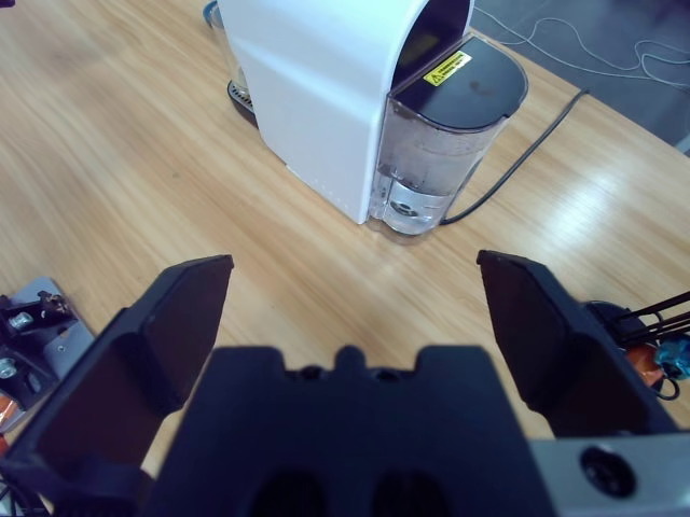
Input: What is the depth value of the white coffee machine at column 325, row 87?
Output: 0.249 m.
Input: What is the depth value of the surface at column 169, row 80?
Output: 0.446 m.
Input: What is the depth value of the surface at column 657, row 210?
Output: 0.400 m.
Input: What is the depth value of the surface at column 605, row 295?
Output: 0.349 m.
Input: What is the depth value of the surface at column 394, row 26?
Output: 0.190 m.
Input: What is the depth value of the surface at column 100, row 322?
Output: 0.310 m.
